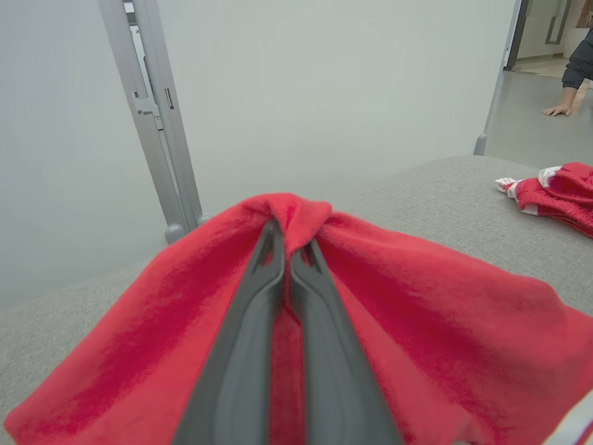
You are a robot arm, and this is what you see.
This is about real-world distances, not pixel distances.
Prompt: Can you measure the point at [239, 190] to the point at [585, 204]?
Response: 55.1 cm

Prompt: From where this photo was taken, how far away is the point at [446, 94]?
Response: 86.7 cm

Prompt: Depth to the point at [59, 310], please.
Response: 26.1 cm

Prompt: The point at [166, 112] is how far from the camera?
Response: 51.1 cm

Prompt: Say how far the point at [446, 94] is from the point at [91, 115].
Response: 88.3 cm

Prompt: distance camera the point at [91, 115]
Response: 45.2 cm

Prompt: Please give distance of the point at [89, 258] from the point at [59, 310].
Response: 34.6 cm

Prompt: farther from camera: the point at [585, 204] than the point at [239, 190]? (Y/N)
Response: N

